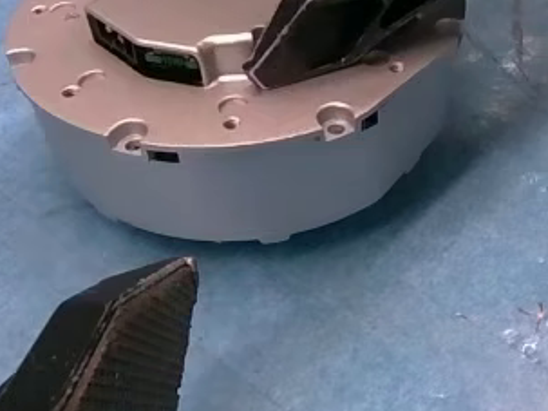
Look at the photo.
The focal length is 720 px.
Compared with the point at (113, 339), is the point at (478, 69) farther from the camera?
Yes.
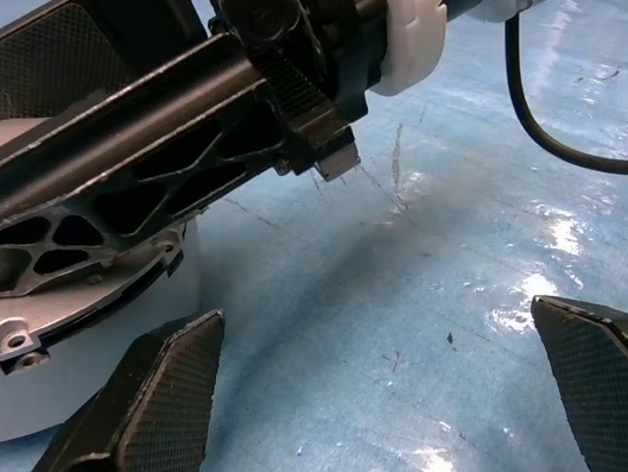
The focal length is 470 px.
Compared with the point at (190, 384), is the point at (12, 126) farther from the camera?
Yes.
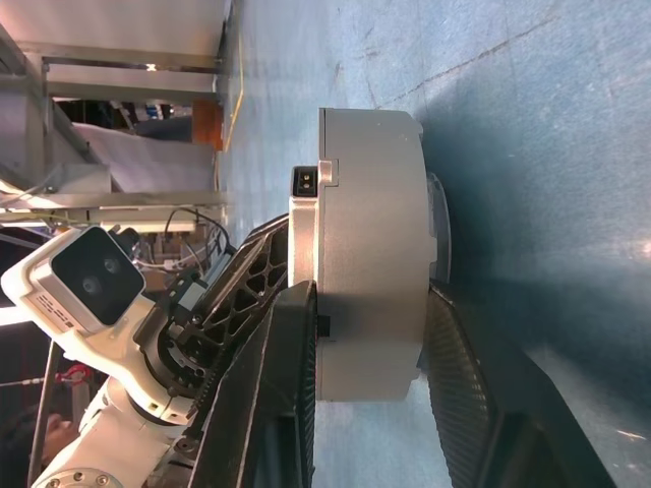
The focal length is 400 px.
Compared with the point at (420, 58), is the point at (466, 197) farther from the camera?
No.
